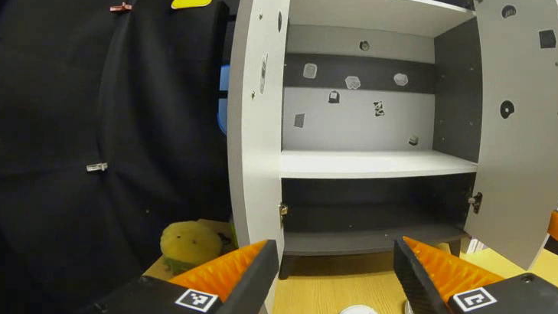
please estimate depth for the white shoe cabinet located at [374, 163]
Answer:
Estimated at 525 millimeters.
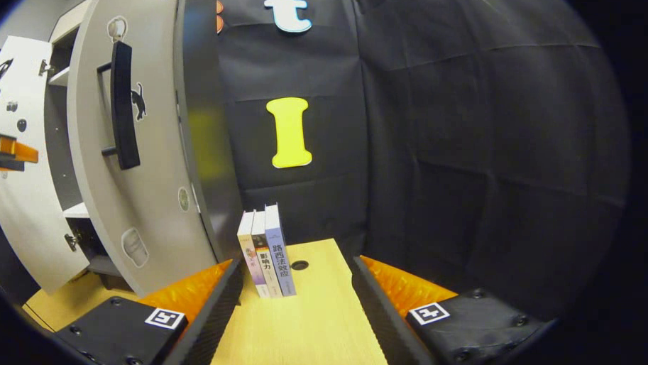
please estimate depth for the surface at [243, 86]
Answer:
Estimated at 720 millimeters.
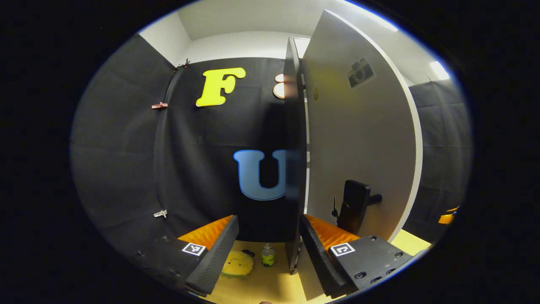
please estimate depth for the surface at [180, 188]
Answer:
Estimated at 628 millimeters.
